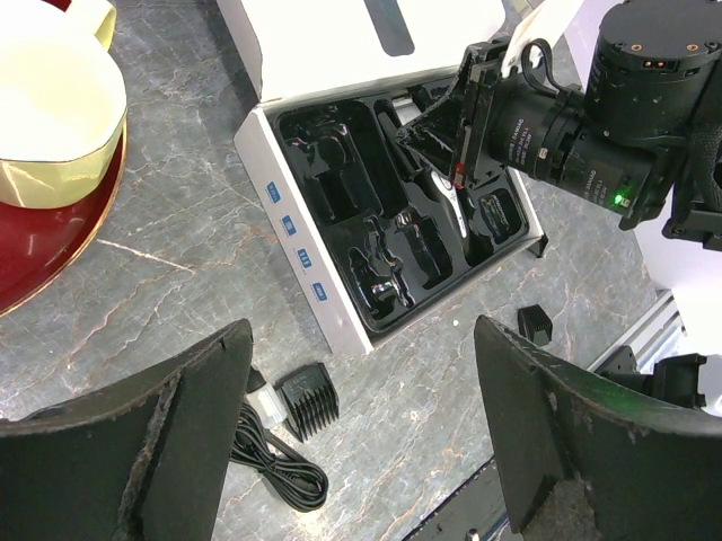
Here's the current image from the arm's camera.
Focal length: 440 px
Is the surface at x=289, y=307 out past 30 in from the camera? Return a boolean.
False

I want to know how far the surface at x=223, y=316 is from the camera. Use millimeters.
348 mm.

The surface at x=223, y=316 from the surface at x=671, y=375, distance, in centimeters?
50.7 cm.

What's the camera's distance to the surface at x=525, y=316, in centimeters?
54.3 cm.

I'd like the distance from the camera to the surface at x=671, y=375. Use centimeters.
51.4 cm.

